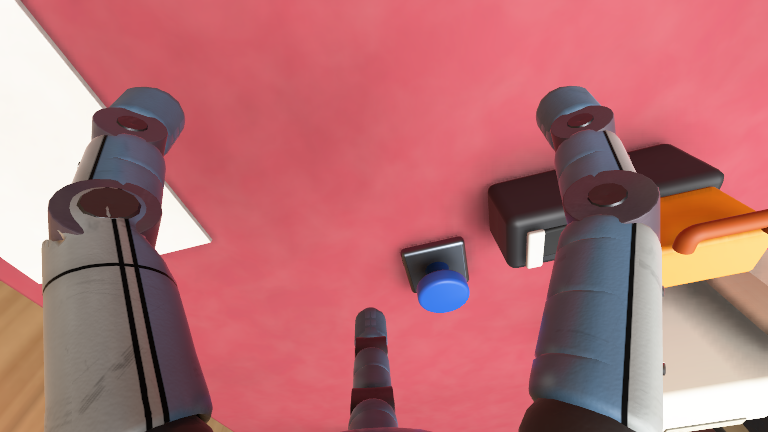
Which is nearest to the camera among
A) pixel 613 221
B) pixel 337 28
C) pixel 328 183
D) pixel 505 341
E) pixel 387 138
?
pixel 613 221

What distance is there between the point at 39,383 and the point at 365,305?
465 mm

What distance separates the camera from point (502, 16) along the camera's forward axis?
0.206m

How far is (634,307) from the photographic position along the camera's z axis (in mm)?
52

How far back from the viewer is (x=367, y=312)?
0.178 metres

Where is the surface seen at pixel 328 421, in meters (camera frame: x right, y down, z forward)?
(-0.107, 0.395, 0.593)

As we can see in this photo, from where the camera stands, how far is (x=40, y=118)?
0.225 metres

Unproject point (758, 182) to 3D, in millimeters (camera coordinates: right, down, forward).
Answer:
(368, -33, 302)

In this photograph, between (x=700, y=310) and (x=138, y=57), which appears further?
(x=700, y=310)

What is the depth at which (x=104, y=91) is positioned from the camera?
0.724 feet

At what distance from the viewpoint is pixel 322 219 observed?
11.82 inches

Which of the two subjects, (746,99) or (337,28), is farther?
(746,99)

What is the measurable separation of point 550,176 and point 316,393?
0.492 meters

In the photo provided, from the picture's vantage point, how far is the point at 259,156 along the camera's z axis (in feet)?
0.844

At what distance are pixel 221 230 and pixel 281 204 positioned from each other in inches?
2.75

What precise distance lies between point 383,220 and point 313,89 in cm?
13.5

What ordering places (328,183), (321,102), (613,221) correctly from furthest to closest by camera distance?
(328,183) > (321,102) > (613,221)

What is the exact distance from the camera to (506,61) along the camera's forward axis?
0.223m

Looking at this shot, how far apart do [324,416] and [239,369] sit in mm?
215

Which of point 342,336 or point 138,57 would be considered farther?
point 342,336

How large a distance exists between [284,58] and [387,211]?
6.03 inches

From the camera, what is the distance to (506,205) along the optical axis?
0.254m

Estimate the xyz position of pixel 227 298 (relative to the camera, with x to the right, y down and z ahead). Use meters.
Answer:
(-0.184, 0.097, 0.362)
